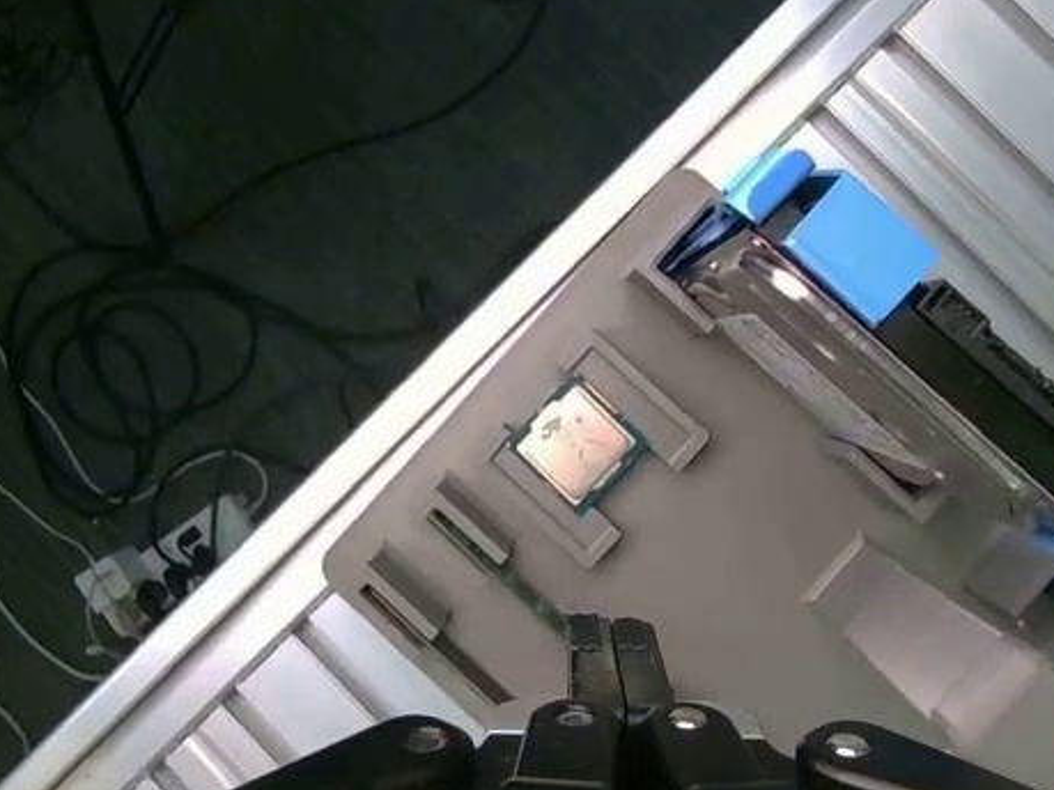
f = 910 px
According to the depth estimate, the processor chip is 0.324m from the camera.
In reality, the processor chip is 0.035m wide.
